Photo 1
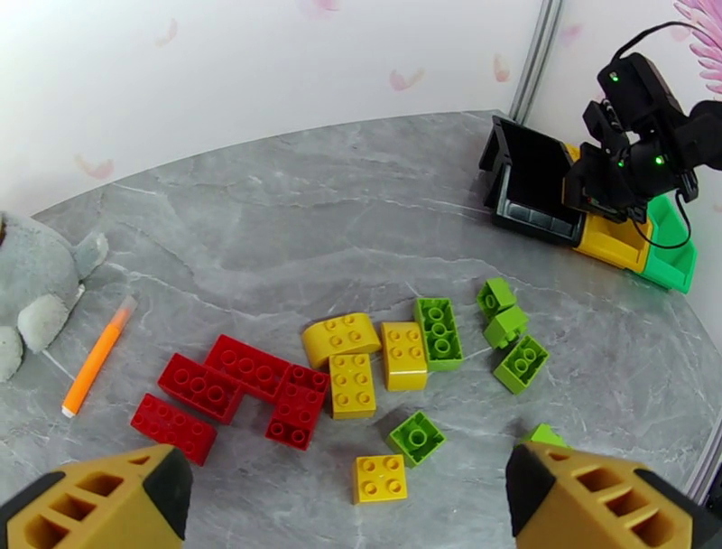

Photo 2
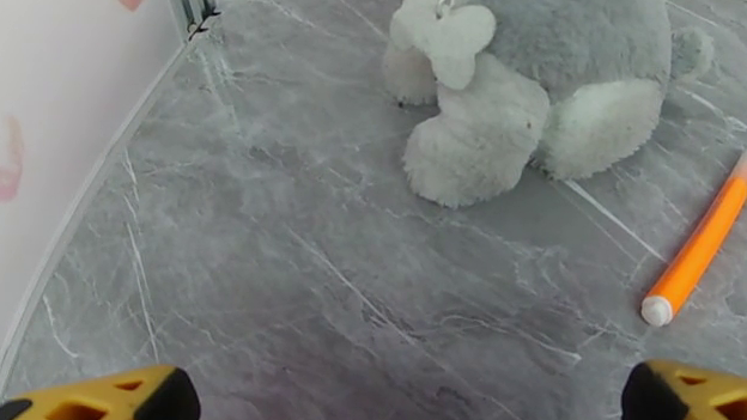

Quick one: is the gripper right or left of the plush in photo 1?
Right.
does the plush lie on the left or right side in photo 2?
Right.
